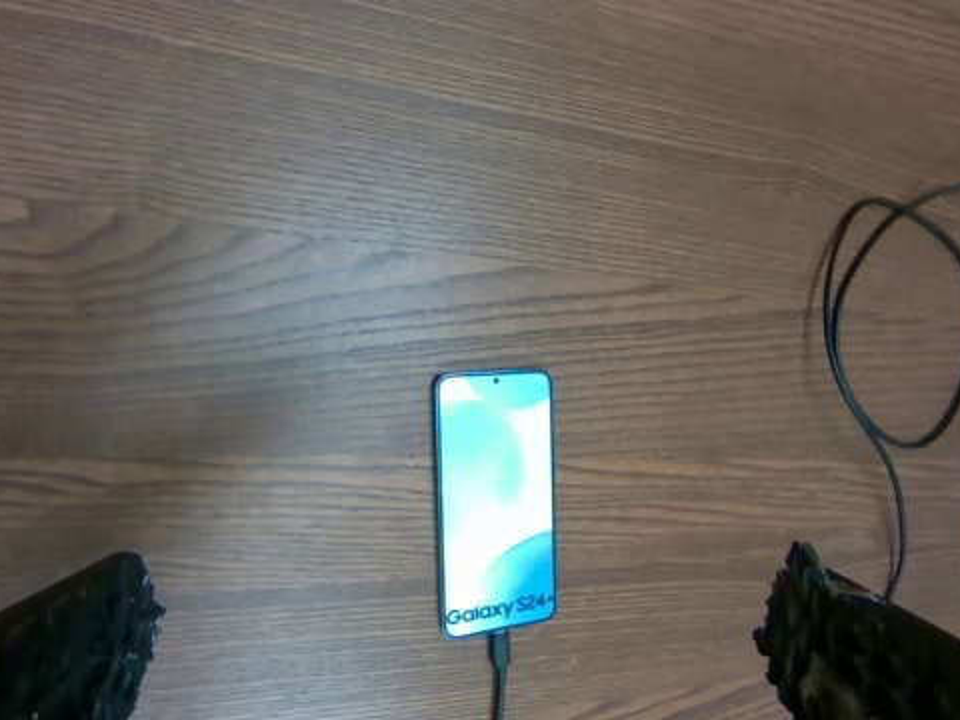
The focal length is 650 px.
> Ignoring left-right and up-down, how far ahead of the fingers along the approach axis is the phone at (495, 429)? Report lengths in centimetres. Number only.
26.3
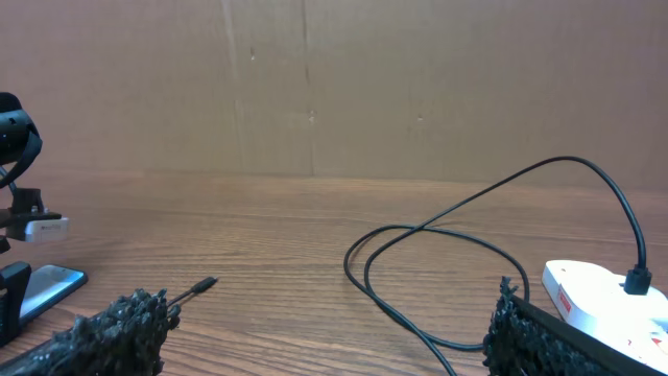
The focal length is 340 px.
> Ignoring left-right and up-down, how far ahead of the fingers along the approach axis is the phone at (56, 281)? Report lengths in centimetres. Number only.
23.6
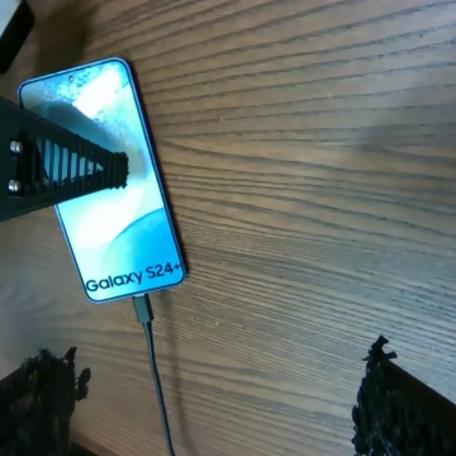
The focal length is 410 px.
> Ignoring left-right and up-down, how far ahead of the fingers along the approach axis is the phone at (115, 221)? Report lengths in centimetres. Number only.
19.8
